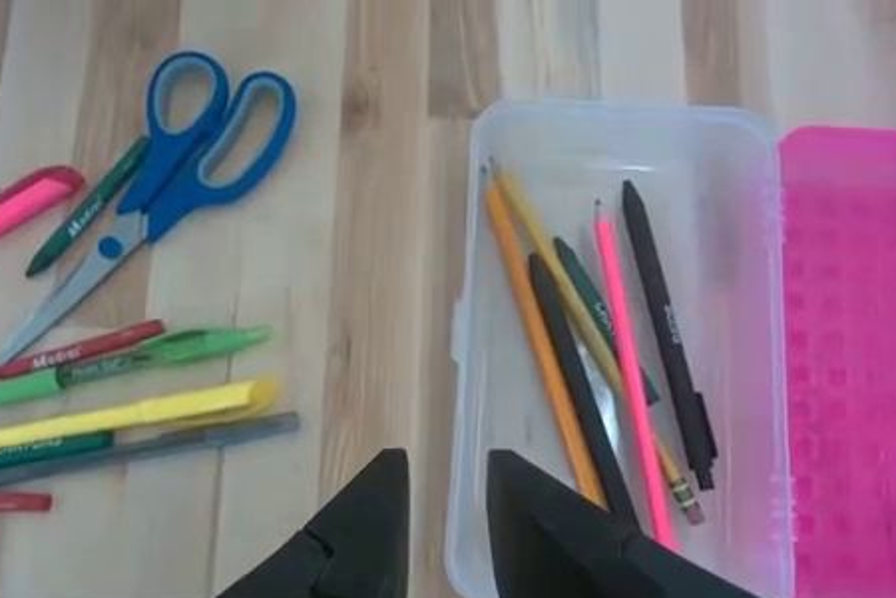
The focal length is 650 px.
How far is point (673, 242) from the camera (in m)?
0.307
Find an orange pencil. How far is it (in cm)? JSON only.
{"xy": [506, 238], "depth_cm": 30.3}
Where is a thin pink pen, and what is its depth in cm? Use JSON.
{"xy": [604, 230], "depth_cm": 30.0}
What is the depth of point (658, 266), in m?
0.297
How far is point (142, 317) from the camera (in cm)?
30.5
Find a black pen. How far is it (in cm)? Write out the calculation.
Pixel: (687, 399)
Edges: (630, 182), (710, 487)
Size in the image = sqrt((710 - 630)**2 + (487 - 182)**2) = 315 px
Physical size ~ 14.5 cm
Depth = focal length * physical size / size in the image = 650 * 14.5 / 315 = 29.9 cm
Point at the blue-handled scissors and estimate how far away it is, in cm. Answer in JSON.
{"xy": [170, 190], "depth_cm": 31.1}
